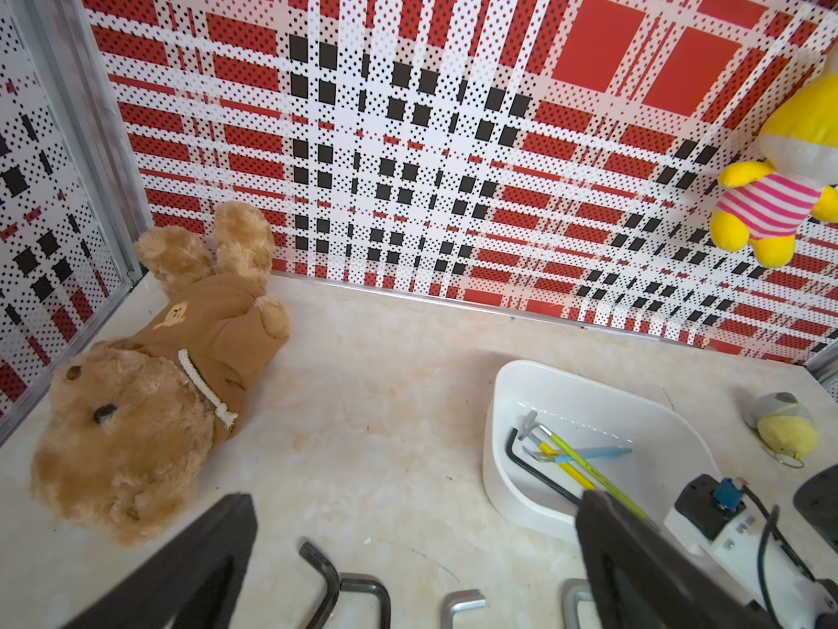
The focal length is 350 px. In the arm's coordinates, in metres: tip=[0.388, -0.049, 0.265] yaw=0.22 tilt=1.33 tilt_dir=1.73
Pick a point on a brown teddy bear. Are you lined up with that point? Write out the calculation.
Brown teddy bear: pixel (151, 392)
Going straight down, the gripper lands: below the image
Offset right in the image ≈ -0.169 m
Offset up in the image ≈ 0.125 m
Image right, in the arm's axes = (cos(yaw), sin(yaw)) = (cos(0.22), sin(0.22)) = (0.976, 0.218)
Image up, in the arm's axes = (-sin(yaw), cos(yaw)) = (-0.218, 0.976)
Move = offset right * image right + offset up * image up = -0.169 * (0.976, 0.218) + 0.125 * (-0.218, 0.976) = (-0.192, 0.085) m
New position = tip + move = (0.388, -0.049) + (-0.192, 0.085) = (0.196, 0.036) m
Length of the move = sqrt((-0.192)^2 + 0.085^2) = 0.210 m
Lined up (within 0.02 m)? 0.210 >= 0.02, so no
